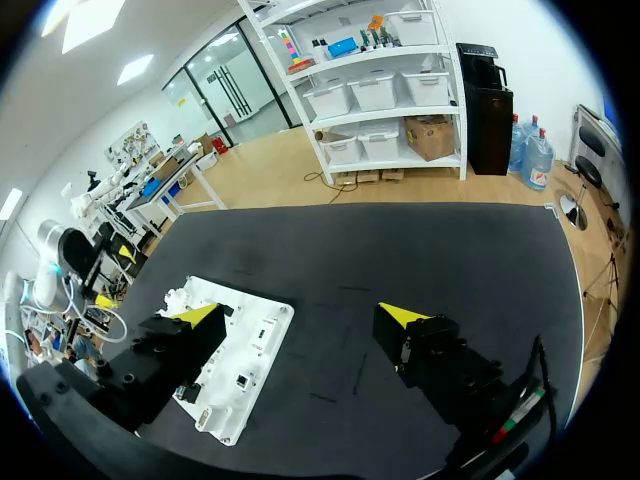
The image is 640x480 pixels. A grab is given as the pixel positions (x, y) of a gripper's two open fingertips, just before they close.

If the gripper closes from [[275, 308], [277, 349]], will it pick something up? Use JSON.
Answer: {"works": false, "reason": "slips"}

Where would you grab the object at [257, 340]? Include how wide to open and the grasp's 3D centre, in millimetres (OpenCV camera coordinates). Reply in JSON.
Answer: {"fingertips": [[255, 356], [282, 317]], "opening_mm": 71, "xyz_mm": [-57, 146, 273]}

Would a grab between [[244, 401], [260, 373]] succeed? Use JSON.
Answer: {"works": false, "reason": "slips"}

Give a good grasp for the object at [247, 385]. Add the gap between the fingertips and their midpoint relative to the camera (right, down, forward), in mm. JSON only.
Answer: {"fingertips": [[233, 398], [259, 366]], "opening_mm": 70, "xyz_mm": [-87, 208, 233]}

